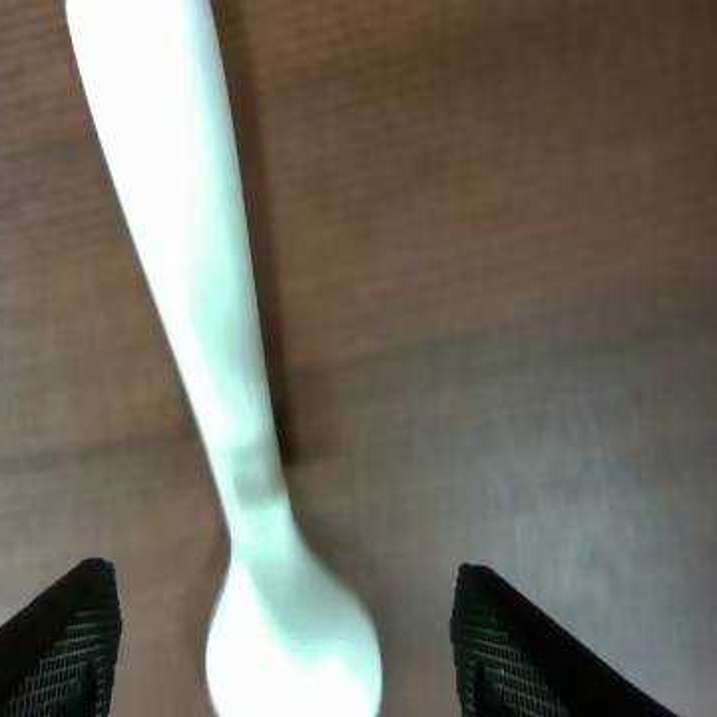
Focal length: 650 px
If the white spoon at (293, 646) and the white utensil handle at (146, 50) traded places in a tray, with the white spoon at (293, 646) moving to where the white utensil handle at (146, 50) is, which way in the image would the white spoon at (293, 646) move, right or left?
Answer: Left
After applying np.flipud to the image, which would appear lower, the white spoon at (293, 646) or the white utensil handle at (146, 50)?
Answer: The white utensil handle
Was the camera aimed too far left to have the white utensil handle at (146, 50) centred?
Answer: No
